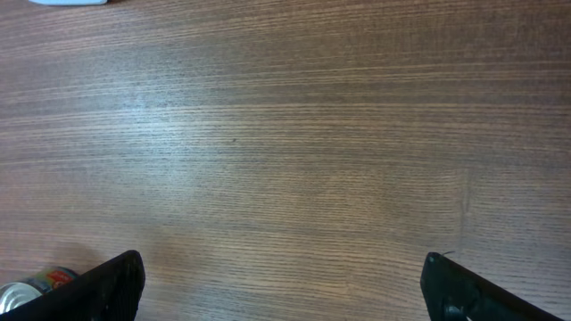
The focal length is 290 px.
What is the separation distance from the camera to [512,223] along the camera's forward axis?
19.3 centimetres

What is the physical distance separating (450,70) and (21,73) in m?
0.371

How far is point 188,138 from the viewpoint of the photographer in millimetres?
239

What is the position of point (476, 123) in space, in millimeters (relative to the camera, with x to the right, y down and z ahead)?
(131, -25, 194)

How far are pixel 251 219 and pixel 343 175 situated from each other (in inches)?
3.18

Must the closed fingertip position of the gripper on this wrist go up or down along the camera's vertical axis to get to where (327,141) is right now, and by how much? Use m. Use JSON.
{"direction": "up", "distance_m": 0.049}

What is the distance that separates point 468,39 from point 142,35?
0.821 ft

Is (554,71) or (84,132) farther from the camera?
(84,132)

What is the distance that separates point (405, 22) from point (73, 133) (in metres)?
0.293

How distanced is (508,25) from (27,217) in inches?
17.04

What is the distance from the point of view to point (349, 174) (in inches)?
8.40

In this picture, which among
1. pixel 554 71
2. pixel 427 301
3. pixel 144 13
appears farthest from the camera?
pixel 144 13

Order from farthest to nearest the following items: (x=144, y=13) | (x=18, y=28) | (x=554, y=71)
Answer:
(x=18, y=28) > (x=144, y=13) > (x=554, y=71)

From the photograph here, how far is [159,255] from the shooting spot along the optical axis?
251mm

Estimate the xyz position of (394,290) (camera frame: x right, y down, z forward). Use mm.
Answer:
(82, 96, 211)

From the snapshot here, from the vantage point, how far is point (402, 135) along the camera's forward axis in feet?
0.670

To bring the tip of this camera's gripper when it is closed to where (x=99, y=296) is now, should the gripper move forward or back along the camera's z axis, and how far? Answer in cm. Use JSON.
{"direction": "back", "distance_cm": 2.2}

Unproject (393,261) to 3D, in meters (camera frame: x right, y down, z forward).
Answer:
(0.081, 0.074, 0.210)

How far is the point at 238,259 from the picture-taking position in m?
0.236

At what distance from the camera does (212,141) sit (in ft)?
0.770

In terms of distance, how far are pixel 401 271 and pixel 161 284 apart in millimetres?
200

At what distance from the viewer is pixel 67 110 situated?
0.264m

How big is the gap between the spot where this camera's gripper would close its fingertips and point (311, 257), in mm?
136

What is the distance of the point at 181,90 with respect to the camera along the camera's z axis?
238 mm

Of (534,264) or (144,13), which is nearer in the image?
(534,264)

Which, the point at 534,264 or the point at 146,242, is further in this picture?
the point at 146,242

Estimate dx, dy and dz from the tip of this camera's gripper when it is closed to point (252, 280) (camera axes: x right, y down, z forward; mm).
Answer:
(-24, 63, 139)
